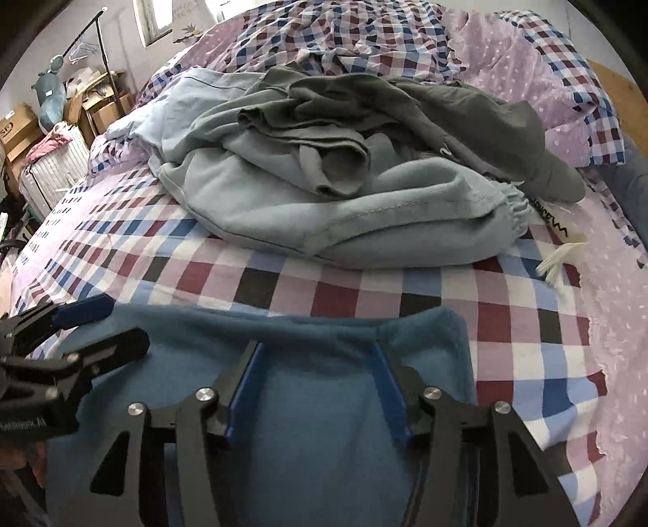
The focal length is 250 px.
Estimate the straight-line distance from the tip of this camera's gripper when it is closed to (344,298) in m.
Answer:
0.03

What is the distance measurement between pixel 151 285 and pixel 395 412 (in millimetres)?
186

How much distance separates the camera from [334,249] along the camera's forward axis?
136 millimetres

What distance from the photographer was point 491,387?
99 mm

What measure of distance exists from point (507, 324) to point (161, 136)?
0.56 m

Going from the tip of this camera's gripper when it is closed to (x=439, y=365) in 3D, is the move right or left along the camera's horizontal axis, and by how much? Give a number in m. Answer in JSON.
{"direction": "right", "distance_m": 0.054}

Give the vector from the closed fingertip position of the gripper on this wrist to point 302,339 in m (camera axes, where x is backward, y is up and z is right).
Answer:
(0.016, 0.010, -0.009)

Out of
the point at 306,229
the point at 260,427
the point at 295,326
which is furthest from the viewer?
the point at 306,229

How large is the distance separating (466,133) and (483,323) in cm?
17.3

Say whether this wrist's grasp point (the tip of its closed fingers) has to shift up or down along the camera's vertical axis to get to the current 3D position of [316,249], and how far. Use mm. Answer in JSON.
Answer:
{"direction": "up", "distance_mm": 54}

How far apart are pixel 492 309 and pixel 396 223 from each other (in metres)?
0.08

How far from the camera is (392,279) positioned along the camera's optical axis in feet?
0.47

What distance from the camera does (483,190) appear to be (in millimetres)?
124

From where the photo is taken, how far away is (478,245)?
0.412ft

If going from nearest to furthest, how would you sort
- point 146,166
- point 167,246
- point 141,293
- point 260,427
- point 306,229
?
point 260,427, point 306,229, point 141,293, point 167,246, point 146,166

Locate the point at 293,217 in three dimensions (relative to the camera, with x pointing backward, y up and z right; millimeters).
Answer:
(-142, 37, -16)

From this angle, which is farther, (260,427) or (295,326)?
(295,326)

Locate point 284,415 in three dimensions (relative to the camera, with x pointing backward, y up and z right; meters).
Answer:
(-0.096, -0.058, -0.015)

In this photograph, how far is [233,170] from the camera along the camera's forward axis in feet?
0.67

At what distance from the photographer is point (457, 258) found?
0.13 meters

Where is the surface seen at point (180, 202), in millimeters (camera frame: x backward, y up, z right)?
(-223, 82, -146)

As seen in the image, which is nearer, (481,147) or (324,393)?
(324,393)

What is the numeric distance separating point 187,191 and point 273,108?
112 mm

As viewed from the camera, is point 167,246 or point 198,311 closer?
point 198,311

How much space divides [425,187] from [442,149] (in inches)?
4.11

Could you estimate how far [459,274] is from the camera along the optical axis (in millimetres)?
139

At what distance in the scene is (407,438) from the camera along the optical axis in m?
0.06
